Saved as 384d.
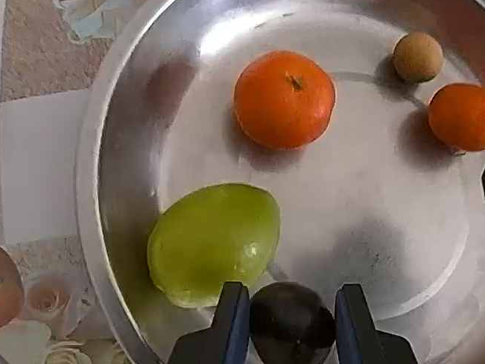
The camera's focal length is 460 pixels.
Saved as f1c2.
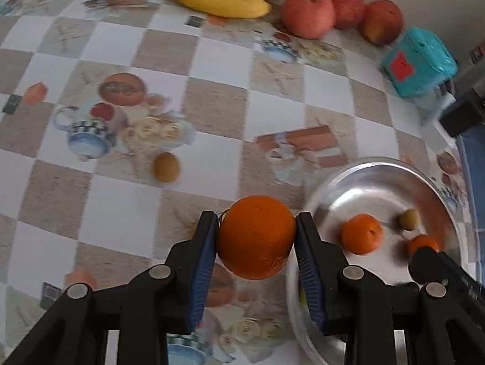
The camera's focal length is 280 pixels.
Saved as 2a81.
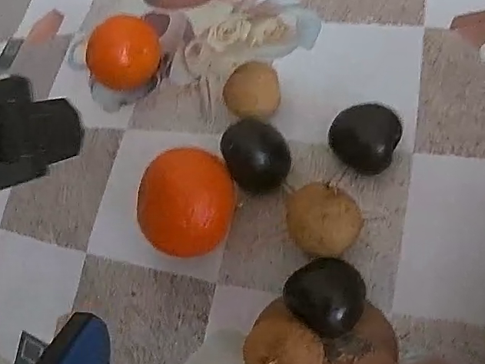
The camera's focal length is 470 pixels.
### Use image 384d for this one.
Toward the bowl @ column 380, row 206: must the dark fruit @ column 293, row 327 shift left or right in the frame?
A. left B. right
B

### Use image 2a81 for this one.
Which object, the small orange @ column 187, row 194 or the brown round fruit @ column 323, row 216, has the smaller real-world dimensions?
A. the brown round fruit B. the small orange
A

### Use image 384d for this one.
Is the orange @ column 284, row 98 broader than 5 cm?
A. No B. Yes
A

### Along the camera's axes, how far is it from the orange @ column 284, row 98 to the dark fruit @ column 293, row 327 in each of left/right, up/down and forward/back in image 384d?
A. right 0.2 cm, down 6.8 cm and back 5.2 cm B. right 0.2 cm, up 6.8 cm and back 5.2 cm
A

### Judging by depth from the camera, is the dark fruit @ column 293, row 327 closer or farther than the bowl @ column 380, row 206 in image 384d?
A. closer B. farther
A

